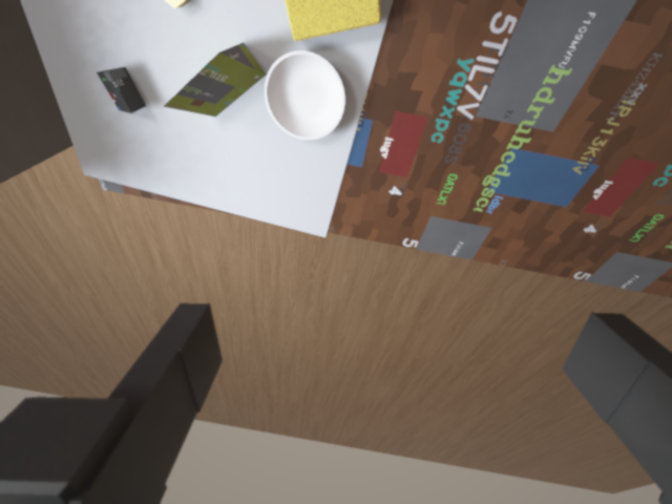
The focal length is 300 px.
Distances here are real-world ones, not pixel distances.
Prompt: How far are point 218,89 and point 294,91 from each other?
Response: 0.091 m

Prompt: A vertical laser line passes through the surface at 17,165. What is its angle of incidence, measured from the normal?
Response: 90 degrees

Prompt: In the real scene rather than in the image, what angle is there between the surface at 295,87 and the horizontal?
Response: 0 degrees

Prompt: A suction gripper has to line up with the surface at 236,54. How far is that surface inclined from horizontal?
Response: 89 degrees

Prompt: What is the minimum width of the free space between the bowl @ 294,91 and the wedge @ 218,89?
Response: 0.015 m

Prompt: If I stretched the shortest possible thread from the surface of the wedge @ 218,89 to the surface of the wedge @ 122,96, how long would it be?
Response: 0.077 m

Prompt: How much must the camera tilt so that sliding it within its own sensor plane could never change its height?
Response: 42 degrees

